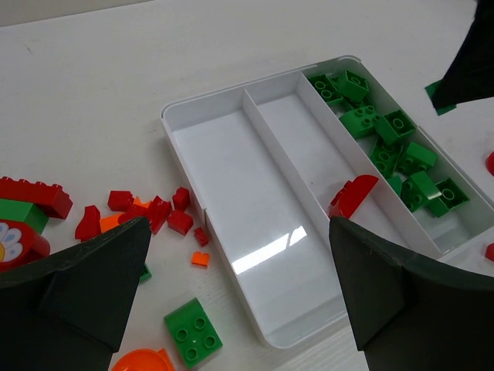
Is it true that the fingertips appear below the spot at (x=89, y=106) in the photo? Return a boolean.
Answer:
true
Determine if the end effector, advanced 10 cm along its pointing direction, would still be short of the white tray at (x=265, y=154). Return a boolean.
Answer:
true
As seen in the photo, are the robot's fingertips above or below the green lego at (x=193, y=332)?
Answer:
above
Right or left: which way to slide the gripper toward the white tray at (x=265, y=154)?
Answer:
right
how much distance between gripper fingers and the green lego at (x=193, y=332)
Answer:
~14.1 cm
